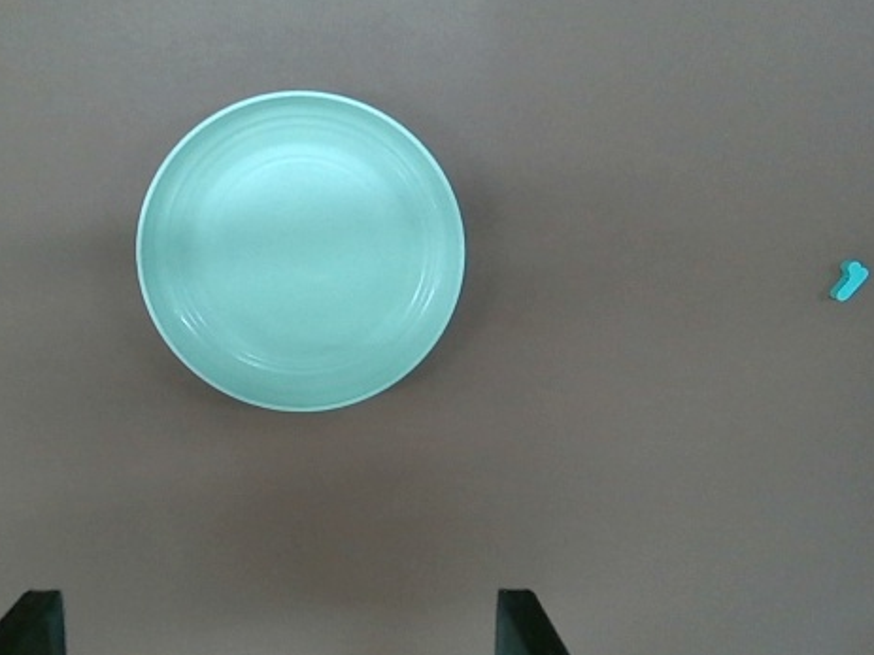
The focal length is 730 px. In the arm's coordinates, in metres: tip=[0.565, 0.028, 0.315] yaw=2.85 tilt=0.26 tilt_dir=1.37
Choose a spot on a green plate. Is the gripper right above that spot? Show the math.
Green plate: pixel (304, 236)
Spot straight below the gripper: (299, 258)
Error right in the picture ≈ 0.003 m
Error up in the picture ≈ 0.014 m
Picture right, in the arm's axes = (cos(yaw), sin(yaw)) = (cos(2.85), sin(2.85)) = (-0.958, 0.287)
Picture up, in the arm's axes = (-sin(yaw), cos(yaw)) = (-0.287, -0.958)
Move = error right × picture right + error up × picture up = 0.003 × (-0.958, 0.287) + 0.014 × (-0.287, -0.958) = (-0.007, -0.013) m
Goal = tip + move = (0.565, 0.028) + (-0.007, -0.013) = (0.558, 0.015) m
Distance to move = √((-0.007)² + (-0.013)²) = 0.015 m
Lined up (within 0.02 m)? 0.015 < 0.02, so yes
